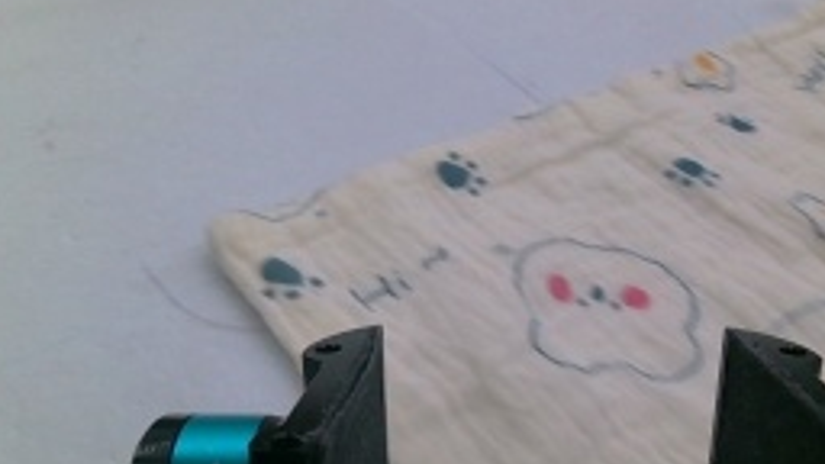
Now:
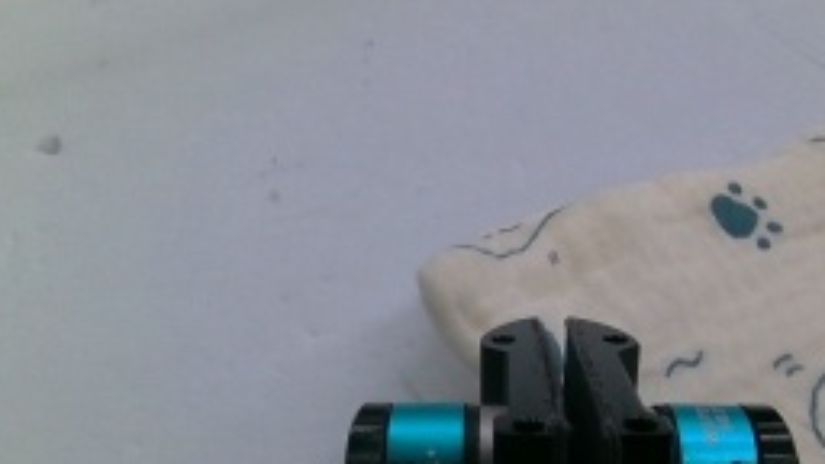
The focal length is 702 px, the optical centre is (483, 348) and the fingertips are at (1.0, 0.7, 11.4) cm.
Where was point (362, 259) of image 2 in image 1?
[125, 191]
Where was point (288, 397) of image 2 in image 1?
[55, 280]
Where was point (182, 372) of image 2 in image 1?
out of view
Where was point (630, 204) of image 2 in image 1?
[377, 176]
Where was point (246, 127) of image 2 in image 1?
[27, 95]
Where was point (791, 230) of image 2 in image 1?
[492, 182]
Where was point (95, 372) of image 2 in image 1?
out of view
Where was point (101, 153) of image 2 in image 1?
out of view
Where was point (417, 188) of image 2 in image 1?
[177, 145]
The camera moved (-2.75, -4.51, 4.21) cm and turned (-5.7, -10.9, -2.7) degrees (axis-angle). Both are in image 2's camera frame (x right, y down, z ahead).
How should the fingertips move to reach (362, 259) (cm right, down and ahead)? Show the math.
Same point in image 1: (125, 191)
Lens distortion: small
Corrected for the turn = (125, 191) rotated by (5.7, 10.9, 2.7) degrees = (282, 117)
Disparity in y = 117 - 259 = -142 px
Pixels from centre = 117 - 348 = -231 px
Depth = (focal length × move down - pixels from centre × move ahead) / disparity = (702 × (-4.51) - (-231) × 4.21) / (-142) = (-3166.02 - (-972.51)) / (-142) = -2193.51 / (-142) = 15.4 cm
Right of the camera = (x - centre x) × depth / focal length = (362 - 483) × 15.4 / 702 = -2.7 cm
Down from the camera = (y - centre y) × depth / focal length = (259 - 348) × 15.4 / 702 = -2.0 cm
Offset = (right, down, depth) - fingertips = (-2.7, -2.0, 15.4) - (1.0, 0.7, 11.4) = (-3.7, -2.7, 4.0) cm
Between the fingers? no
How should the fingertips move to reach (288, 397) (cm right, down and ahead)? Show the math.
Same point in image 1: (55, 280)
Lens distortion: small
Corrected for the turn = (55, 280) rotated by (5.7, 10.9, 2.7) degrees = (221, 202)
Disparity in y = 202 - 397 = -195 px
Pixels from centre = 202 - 348 = -146 px
Depth = (focal length × move down - pixels from centre × move ahead) / disparity = (702 × (-4.51) - (-146) × 4.21) / (-195) = (-3166.02 - (-614.66)) / (-195) = -2551.36 / (-195) = 13.1 cm
Right of the camera = (x - centre x) × depth / focal length = (288 - 483) × 13.1 / 702 = -3.6 cm
Down from the camera = (y - centre y) × depth / focal length = (397 - 348) × 13.1 / 702 = 0.9 cm
Offset = (right, down, depth) - fingertips = (-3.6, 0.9, 13.1) - (1.0, 0.7, 11.4) = (-4.6, 0.2, 1.7) cm
Between the fingers? no
